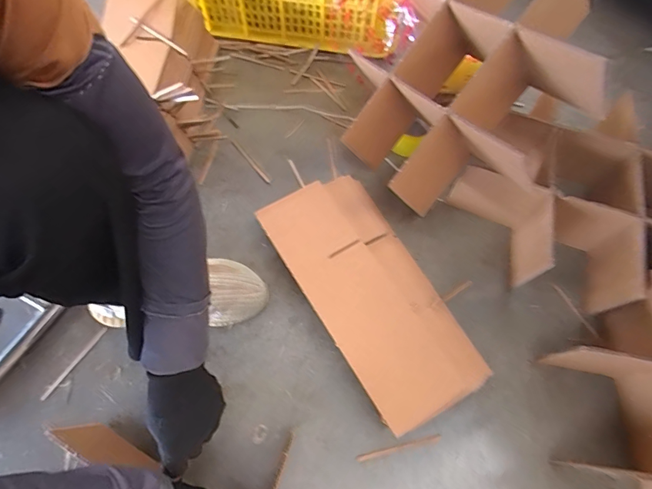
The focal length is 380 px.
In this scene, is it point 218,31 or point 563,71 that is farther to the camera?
point 218,31

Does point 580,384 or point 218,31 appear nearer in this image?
point 580,384

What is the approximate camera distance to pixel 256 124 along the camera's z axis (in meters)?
0.765

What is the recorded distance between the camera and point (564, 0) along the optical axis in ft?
1.920

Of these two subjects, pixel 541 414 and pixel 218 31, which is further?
pixel 218 31

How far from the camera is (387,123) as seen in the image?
66.1 cm

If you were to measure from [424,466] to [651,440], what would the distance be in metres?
0.304

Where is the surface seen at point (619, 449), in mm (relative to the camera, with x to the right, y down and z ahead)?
(421, 295, 550)

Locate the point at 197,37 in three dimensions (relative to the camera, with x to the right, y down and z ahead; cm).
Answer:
(-24.4, -39.4, 73.2)

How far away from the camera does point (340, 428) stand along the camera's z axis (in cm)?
55.2

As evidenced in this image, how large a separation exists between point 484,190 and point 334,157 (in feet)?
0.911

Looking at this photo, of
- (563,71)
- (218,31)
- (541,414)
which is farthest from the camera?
(218,31)

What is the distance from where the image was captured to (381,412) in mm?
520

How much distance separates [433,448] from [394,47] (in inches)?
27.13

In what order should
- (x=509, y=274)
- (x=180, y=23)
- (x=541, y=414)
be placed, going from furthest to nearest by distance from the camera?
(x=180, y=23)
(x=509, y=274)
(x=541, y=414)

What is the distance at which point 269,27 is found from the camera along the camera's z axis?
0.797 meters

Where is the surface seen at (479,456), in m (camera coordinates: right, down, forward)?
(0.215, 0.298, 0.538)

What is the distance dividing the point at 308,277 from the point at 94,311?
0.316m

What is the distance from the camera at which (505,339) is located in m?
0.617

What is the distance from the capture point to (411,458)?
537 mm

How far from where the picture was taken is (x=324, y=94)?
0.792 metres

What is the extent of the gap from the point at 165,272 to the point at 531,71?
0.556 m

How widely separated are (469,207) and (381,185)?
0.162 m
